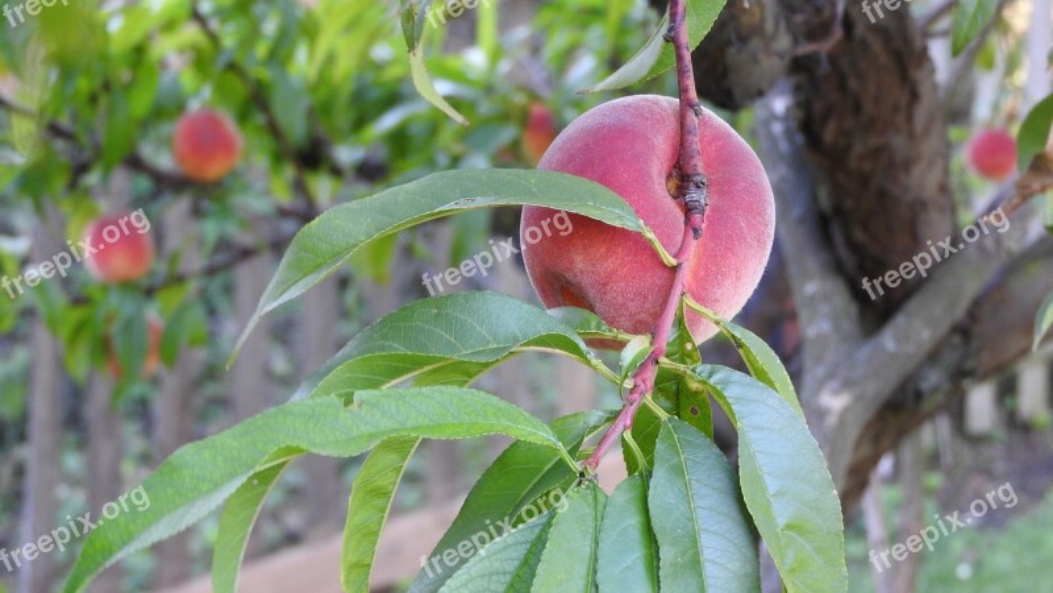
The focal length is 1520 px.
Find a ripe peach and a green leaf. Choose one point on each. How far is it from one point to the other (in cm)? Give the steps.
Ripe peach: pixel (641, 182), depth ≈ 41.7 cm
Green leaf: pixel (429, 206), depth ≈ 39.5 cm
Offset in the image plane ≈ 5.7 cm
Depth offset = 41.7 - 39.5 = 2.2 cm
Total distance = √(offset in the image plane² + depth offset²) = √(5.7² + 2.2²) = 6.1 cm
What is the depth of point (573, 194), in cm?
39.2
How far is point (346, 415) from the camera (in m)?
0.353
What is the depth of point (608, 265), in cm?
41.6
